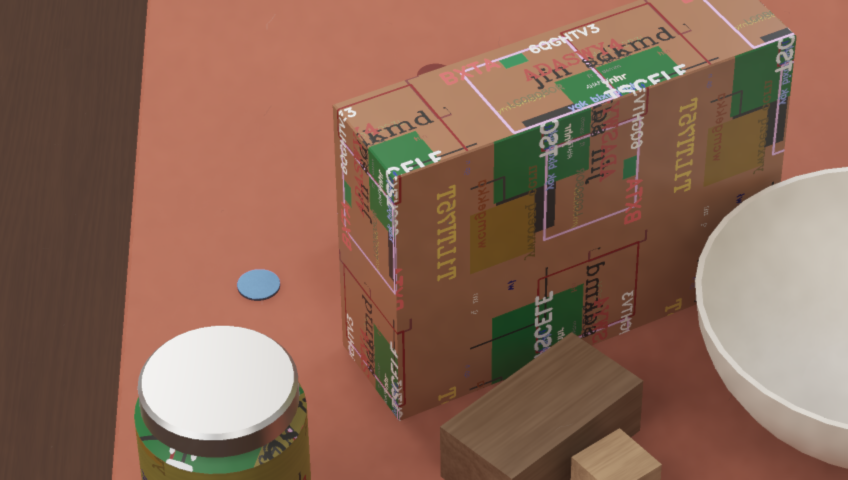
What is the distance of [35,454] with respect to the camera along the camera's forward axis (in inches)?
100.14

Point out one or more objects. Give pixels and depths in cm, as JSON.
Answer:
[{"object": "coin", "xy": [258, 285], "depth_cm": 136.8}, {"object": "block", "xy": [542, 417], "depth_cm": 124.9}]

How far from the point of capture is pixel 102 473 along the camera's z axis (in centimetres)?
252.4

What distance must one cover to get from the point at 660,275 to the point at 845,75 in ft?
0.783

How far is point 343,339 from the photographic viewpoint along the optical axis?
133.2 cm

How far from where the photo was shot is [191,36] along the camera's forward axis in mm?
1531

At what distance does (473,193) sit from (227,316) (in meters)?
0.193

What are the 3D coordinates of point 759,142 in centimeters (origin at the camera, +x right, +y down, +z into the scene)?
(16.8, -4.9, 130.1)

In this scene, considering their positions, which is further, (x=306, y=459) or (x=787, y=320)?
(x=787, y=320)

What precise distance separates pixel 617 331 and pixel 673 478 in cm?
10.2

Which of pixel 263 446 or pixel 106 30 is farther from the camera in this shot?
pixel 106 30

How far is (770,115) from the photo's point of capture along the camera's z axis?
1293 mm

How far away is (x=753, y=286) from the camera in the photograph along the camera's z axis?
4.341 ft

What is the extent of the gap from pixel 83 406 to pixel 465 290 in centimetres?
138.6

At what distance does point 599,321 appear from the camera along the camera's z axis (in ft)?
4.348

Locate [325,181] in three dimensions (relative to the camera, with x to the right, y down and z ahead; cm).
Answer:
(-5.4, -3.2, 143.3)

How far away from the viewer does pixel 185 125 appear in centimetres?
147.0
